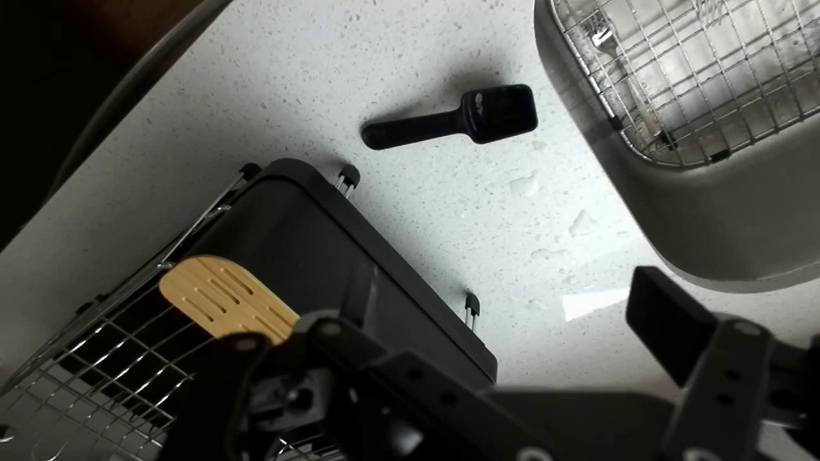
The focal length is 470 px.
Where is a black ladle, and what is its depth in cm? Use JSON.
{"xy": [450, 122], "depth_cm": 38.2}
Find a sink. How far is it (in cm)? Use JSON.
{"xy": [724, 223], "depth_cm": 56.1}
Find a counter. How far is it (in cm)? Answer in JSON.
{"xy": [448, 211], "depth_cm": 45.1}
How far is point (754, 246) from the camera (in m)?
0.515
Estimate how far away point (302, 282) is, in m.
0.291
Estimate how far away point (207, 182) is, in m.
0.455
